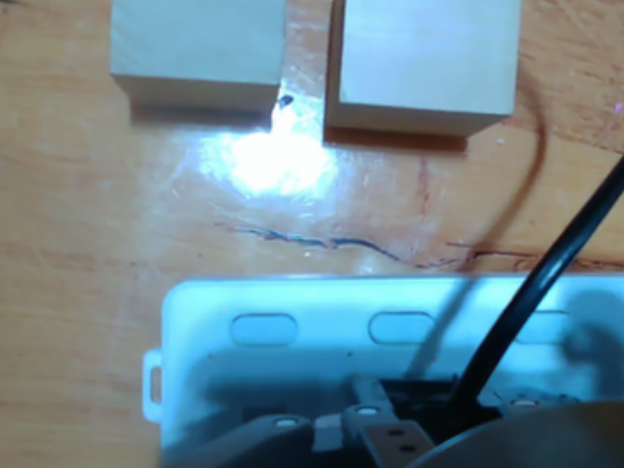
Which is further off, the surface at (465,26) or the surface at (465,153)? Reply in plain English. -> The surface at (465,153).
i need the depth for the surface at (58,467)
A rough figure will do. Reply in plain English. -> The surface at (58,467) sits about 256 mm away.
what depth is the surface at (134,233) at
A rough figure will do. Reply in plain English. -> Depth: 260 mm.
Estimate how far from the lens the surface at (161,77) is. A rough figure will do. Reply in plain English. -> Roughly 212 mm from the viewpoint.
